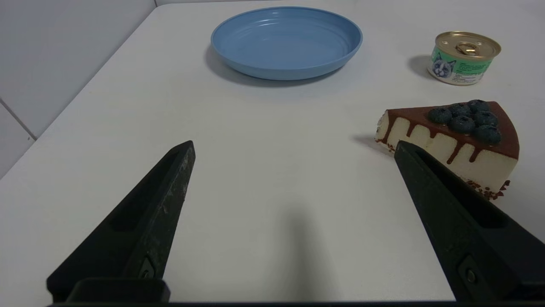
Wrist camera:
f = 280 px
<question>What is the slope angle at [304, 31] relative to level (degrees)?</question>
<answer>7°.</answer>
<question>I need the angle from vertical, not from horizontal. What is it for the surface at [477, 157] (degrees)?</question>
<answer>4°.</answer>
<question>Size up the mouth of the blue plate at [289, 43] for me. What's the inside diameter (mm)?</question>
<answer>185 millimeters.</answer>
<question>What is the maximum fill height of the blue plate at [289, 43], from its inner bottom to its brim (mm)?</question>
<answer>22 millimeters.</answer>
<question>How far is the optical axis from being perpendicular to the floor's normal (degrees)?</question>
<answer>45°.</answer>
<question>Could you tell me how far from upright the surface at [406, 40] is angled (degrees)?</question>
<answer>90°.</answer>
